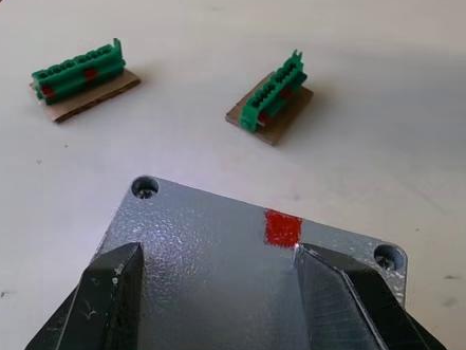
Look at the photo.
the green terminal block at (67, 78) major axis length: 4.7 cm
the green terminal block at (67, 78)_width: 1.5 cm
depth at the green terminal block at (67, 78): 20.1 cm
